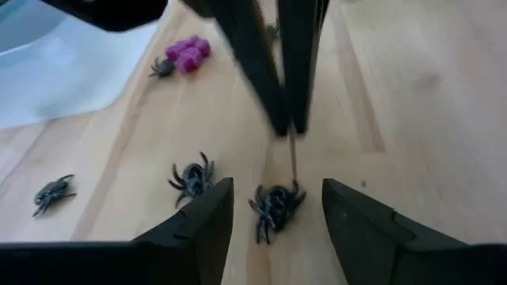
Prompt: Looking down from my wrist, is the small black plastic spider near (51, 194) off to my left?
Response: yes

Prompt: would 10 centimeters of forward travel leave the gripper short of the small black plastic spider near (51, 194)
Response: no

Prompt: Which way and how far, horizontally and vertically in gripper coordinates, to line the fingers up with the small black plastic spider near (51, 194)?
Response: left: 14.5 centimeters / down: 3.3 centimeters

